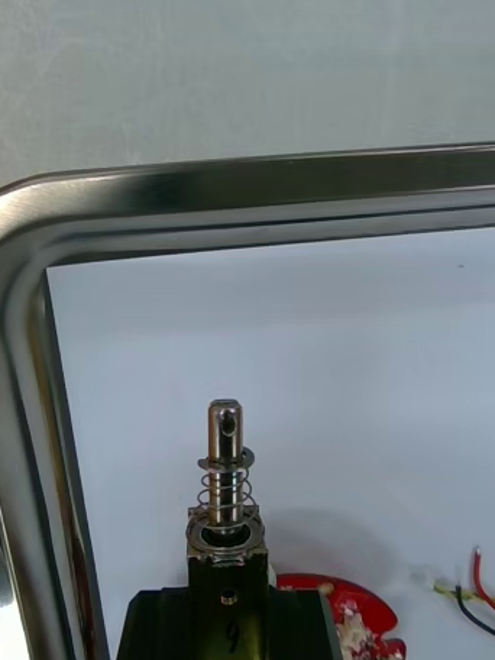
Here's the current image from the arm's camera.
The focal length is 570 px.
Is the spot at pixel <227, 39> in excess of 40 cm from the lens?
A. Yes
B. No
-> B.
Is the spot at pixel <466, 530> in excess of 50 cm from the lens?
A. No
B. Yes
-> A.
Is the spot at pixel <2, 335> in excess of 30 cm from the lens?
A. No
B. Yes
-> A.
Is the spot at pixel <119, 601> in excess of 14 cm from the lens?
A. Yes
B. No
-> A.
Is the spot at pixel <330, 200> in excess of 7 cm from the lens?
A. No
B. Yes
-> B.
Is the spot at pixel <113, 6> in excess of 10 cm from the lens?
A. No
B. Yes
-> B.
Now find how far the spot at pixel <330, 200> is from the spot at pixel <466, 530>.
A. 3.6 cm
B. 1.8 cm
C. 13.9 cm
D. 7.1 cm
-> C.
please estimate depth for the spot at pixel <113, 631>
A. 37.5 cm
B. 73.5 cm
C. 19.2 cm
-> C.
